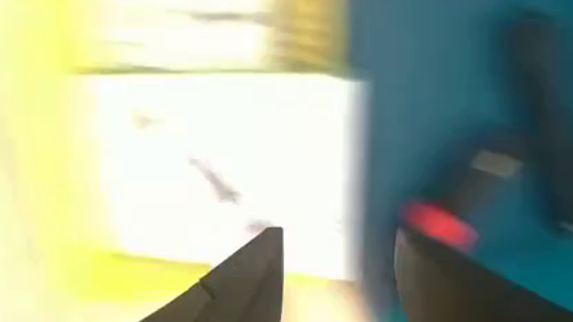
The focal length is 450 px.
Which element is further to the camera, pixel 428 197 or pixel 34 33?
pixel 428 197

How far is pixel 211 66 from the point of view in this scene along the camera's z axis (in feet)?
0.616

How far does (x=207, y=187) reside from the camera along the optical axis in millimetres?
193

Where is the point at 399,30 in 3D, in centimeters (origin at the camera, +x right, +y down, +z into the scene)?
(6.2, -7.1, 24.2)

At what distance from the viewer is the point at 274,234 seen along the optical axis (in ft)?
0.330

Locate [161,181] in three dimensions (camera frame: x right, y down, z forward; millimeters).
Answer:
(-55, 9, 199)

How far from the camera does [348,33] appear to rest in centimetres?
23.8

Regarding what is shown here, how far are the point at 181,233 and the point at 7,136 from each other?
0.339ft

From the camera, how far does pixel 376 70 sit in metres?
0.245

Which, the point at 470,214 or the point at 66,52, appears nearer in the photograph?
the point at 66,52

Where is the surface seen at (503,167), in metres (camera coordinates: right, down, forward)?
(0.124, 0.004, 0.250)

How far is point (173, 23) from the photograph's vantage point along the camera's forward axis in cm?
20.9

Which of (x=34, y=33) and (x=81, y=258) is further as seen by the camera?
(x=81, y=258)

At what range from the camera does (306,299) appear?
272 millimetres

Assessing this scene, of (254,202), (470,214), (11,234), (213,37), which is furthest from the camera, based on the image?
(470,214)

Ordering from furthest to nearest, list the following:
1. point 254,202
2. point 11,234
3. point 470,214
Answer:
point 470,214 → point 11,234 → point 254,202

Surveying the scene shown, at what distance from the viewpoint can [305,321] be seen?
275 millimetres

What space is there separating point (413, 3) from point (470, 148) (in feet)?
0.295

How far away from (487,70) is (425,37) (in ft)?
0.143

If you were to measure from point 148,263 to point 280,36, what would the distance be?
0.126 metres

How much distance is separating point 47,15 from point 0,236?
11.6 cm

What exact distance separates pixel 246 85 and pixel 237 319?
0.404 ft

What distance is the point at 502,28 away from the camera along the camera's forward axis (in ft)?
0.823
